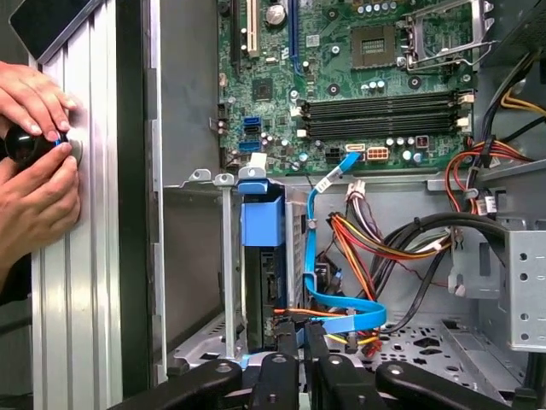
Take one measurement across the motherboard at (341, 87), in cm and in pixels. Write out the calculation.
True span ≈ 24.7 cm
Edges: (219, 87), (473, 87)
Span in pixels = 473 − 219 = 254 px
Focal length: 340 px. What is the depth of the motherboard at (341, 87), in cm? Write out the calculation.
Depth = focal length × true span / span in pixels = 340 × 24.7 / 254 = 33.1 cm
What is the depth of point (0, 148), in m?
0.40
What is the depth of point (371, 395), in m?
0.09
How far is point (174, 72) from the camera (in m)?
0.28
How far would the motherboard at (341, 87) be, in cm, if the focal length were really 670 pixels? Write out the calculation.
Depth = focal length × true span / span in pixels = 670 × 24.7 / 254 = 65.2 cm
